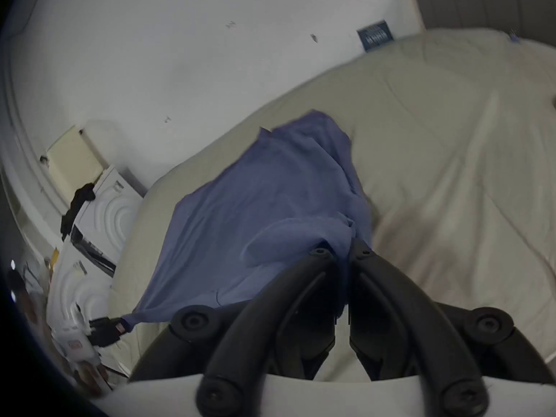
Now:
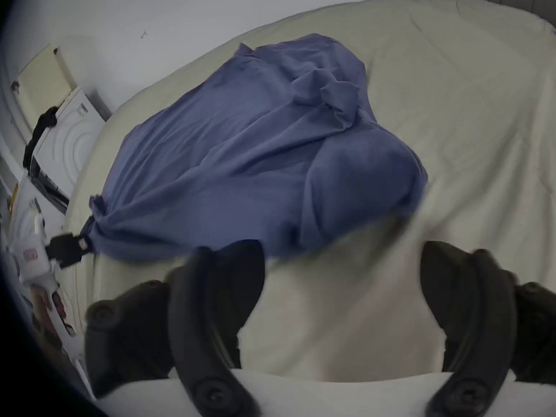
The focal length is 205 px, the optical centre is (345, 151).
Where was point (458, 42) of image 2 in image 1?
[418, 90]
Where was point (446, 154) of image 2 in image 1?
[400, 185]
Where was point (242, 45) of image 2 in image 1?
[261, 129]
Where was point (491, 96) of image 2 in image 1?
[438, 133]
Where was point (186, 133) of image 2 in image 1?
[234, 200]
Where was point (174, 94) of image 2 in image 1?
[212, 170]
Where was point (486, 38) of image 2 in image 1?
[442, 77]
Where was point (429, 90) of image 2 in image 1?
[392, 142]
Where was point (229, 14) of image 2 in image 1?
[240, 95]
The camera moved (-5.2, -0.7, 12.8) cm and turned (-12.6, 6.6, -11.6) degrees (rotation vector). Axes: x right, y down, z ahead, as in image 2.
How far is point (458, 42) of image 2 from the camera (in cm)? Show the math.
Same point in image 1: (418, 90)
Lens distortion: too large to triangulate
Estimated depth ≈ 31.3 cm
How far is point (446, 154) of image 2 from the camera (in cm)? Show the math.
Same point in image 1: (400, 185)
Lens distortion: too large to triangulate
Estimated depth ≈ 17.7 cm
